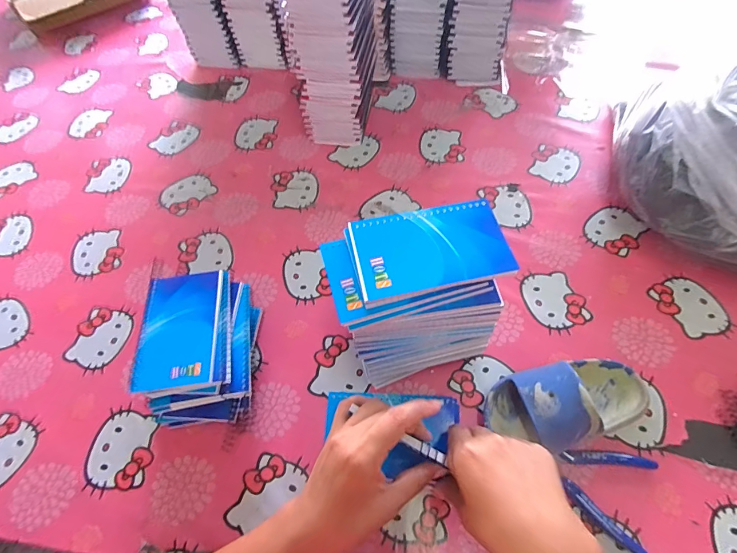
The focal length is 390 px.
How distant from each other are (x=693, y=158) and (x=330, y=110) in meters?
0.479

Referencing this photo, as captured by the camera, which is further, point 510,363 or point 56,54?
point 56,54

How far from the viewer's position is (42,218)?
2.010 ft

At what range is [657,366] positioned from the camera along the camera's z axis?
0.449m

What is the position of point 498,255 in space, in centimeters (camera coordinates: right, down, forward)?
(11.1, -1.8, 33.3)

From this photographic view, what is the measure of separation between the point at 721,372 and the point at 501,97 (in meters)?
0.525

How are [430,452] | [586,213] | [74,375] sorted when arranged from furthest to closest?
1. [586,213]
2. [74,375]
3. [430,452]

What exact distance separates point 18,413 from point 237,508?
295 mm

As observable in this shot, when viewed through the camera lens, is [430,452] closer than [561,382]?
Yes

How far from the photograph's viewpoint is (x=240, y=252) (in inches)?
22.10

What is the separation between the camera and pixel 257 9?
695 mm

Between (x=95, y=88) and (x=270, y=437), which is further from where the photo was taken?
(x=95, y=88)

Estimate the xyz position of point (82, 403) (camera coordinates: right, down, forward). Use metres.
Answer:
(-0.338, 0.150, 0.461)

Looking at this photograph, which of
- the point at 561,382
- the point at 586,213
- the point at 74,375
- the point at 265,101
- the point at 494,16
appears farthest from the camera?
the point at 265,101

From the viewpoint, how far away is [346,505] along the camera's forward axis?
0.271m

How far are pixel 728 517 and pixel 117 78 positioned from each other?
1.133m

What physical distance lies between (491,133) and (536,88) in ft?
0.500

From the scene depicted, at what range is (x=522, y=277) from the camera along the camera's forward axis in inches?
20.34

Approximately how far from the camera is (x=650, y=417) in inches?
16.63

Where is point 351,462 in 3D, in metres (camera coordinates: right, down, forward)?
(-0.012, 0.130, 0.273)

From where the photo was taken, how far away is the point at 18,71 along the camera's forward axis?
2.632 feet

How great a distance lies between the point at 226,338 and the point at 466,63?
62.2cm

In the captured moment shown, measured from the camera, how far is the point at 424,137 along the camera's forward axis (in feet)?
2.162
